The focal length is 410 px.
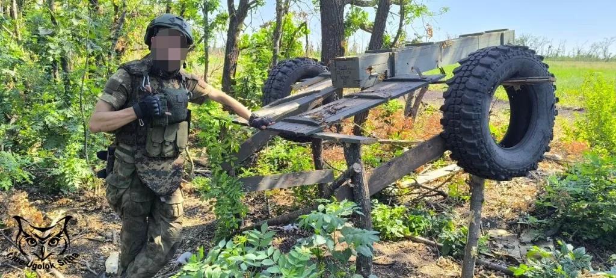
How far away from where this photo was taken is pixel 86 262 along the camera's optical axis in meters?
3.52

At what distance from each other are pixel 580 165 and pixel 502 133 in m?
1.18

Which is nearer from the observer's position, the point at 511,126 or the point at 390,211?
the point at 511,126

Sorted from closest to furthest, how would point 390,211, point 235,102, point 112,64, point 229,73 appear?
point 235,102, point 390,211, point 112,64, point 229,73

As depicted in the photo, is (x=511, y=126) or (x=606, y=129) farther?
(x=606, y=129)

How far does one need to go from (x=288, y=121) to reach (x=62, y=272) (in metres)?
2.28

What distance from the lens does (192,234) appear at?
4109 mm

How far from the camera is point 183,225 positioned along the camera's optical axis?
4324 millimetres

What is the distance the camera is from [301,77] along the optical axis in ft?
15.2

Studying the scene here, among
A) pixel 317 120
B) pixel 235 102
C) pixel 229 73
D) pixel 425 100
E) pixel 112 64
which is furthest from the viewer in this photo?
pixel 425 100

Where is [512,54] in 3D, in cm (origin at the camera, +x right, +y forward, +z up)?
(151, 299, 62)

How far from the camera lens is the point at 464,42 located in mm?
4070

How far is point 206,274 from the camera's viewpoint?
180 cm

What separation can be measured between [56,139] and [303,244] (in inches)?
149

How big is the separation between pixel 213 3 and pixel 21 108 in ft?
13.8

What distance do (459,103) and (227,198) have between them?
1.94 meters

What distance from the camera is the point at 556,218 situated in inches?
175

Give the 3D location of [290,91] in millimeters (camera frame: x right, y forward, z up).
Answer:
(-196, 4492, 522)

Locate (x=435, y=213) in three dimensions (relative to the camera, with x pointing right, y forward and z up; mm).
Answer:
(1436, 4566, -841)

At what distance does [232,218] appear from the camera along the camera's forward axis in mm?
3361

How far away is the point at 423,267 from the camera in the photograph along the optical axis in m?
3.63

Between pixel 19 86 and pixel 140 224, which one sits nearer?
pixel 140 224

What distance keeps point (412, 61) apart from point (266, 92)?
1.59 metres
